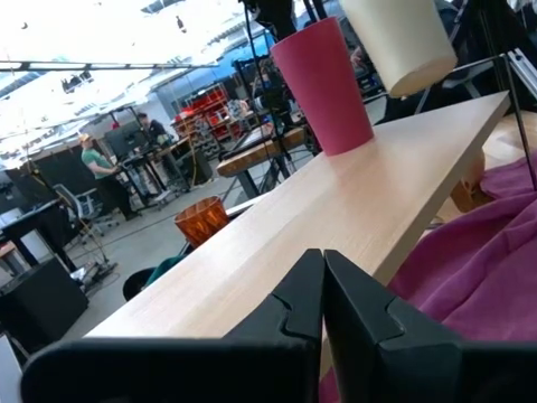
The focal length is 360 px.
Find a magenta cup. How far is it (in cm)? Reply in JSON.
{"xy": [324, 83], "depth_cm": 37.5}
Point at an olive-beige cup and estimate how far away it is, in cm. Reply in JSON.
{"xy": [398, 40], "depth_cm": 29.9}
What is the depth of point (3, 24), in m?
3.85
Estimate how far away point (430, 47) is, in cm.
29.6
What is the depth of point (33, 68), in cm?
411.1
